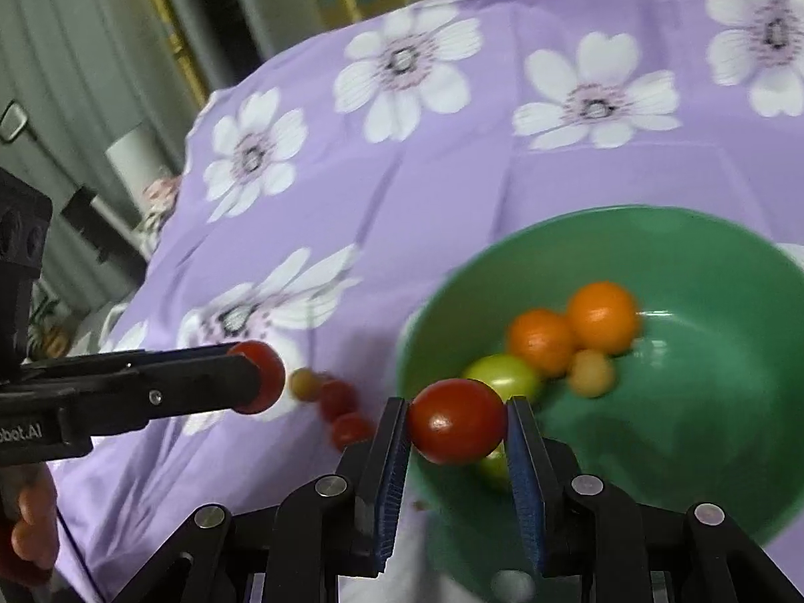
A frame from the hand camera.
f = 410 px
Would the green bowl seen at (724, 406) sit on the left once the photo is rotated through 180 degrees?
yes
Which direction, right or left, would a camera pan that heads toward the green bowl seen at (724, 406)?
right
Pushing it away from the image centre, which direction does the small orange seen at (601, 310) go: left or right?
right
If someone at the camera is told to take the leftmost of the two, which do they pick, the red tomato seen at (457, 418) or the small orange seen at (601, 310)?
the red tomato
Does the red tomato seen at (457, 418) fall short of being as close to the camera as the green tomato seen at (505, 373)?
no
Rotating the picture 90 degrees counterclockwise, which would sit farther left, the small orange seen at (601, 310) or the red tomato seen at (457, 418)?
the small orange
